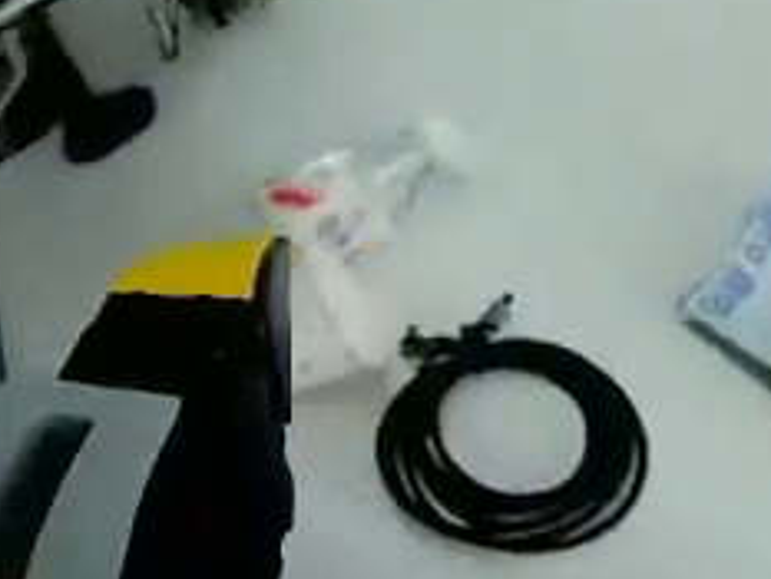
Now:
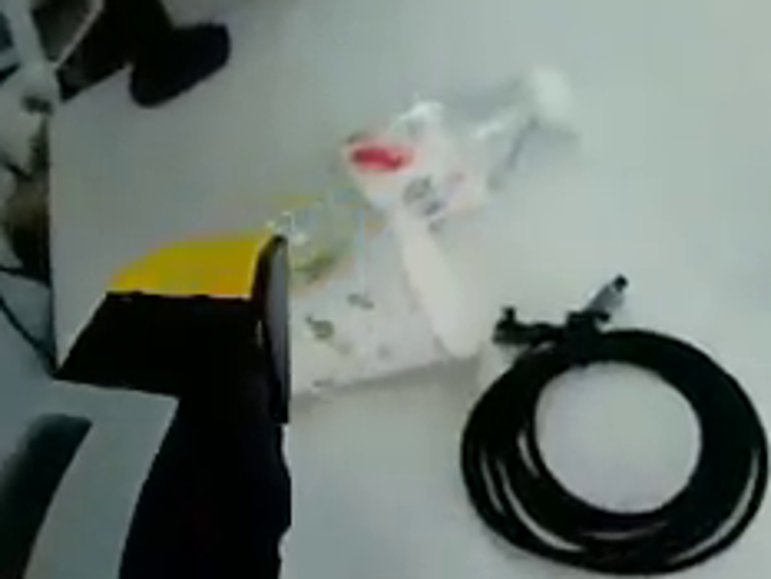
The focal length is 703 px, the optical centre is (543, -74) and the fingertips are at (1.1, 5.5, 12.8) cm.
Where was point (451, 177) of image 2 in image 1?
[356, 214]
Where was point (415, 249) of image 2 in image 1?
[329, 278]
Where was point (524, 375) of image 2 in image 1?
[427, 382]
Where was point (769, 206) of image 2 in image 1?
[644, 229]
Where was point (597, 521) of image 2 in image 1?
[497, 505]
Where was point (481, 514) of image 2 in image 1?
[397, 501]
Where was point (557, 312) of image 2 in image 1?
[452, 326]
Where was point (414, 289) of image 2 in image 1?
[330, 312]
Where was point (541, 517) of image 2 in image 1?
[448, 503]
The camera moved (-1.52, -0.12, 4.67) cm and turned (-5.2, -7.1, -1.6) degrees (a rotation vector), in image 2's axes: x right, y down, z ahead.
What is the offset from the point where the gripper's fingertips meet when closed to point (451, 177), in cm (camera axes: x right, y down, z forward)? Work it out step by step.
Same point in image 1: (356, 214)
Lens distortion: too large to triangulate
Depth by eye ≈ 31.3 cm
Right of the camera ≈ -4.3 cm
Down from the camera ≈ 11.8 cm
Offset = (right, down, depth) - fingertips = (-4.3, 11.8, 31.3) - (1.1, 5.5, 12.8) = (-5.4, 6.3, 18.5) cm
Between the fingers? no
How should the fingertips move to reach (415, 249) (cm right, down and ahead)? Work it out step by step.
Same point in image 1: (329, 278)
Lens distortion: too large to triangulate
Depth by eye ≈ 26.6 cm
Right of the camera ≈ -5.3 cm
Down from the camera ≈ 13.5 cm
Offset = (right, down, depth) - fingertips = (-5.3, 13.5, 26.6) - (1.1, 5.5, 12.8) = (-6.4, 8.0, 13.8) cm
Between the fingers? no
